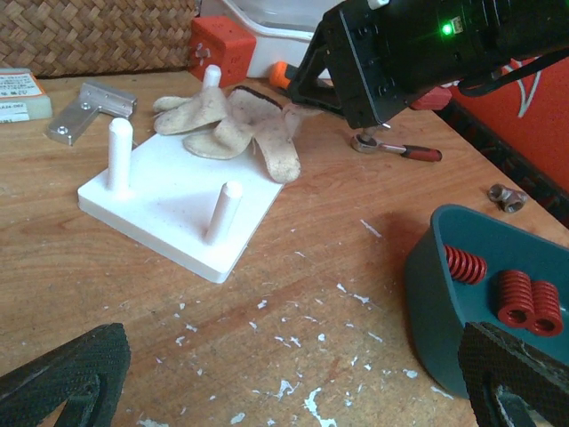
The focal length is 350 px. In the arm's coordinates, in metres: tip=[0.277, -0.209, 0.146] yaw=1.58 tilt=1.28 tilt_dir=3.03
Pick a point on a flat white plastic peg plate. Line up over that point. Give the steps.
Flat white plastic peg plate: pixel (178, 200)
Spot straight below the gripper: below the image
Offset right in the image ~ -0.053 m
Offset up in the image ~ 0.156 m
Image right, in the arm's axes = (cos(yaw), sin(yaw)) = (cos(1.58), sin(1.58)) = (-0.009, 1.000)
Image up, in the arm's axes = (-sin(yaw), cos(yaw)) = (-1.000, -0.009)
Move = offset right * image right + offset up * image up = -0.053 * (-0.009, 1.000) + 0.156 * (-1.000, -0.009) = (-0.156, -0.054) m
New position = tip + move = (0.277, -0.209) + (-0.156, -0.054) = (0.121, -0.263) m
Length of the move = sqrt((-0.156)**2 + (-0.054)**2) = 0.165 m
Lined up already (within 0.02 m)? 0.165 >= 0.02, so no
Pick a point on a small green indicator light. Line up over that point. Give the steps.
Small green indicator light: pixel (445, 30)
Spot straight below the gripper: below the image
Offset right in the image ~ 0.053 m
Offset up in the image ~ 0.134 m
Image right, in the arm's axes = (cos(yaw), sin(yaw)) = (cos(1.58), sin(1.58)) = (-0.009, 1.000)
Image up, in the arm's axes = (-sin(yaw), cos(yaw)) = (-1.000, -0.009)
Move = offset right * image right + offset up * image up = 0.053 * (-0.009, 1.000) + 0.134 * (-1.000, -0.009) = (-0.134, 0.052) m
New position = tip + move = (0.277, -0.209) + (-0.134, 0.052) = (0.143, -0.157) m
Length of the move = sqrt((-0.134)**2 + 0.052**2) = 0.144 m
Lined up already (within 0.02 m)? 0.144 >= 0.02, so no
